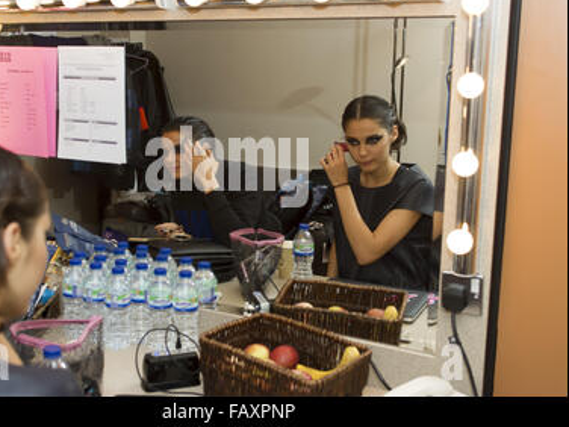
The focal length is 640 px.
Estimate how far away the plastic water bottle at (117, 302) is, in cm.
151.5
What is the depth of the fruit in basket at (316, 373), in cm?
125.5
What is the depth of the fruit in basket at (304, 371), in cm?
117.8
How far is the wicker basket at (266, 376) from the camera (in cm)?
121.4
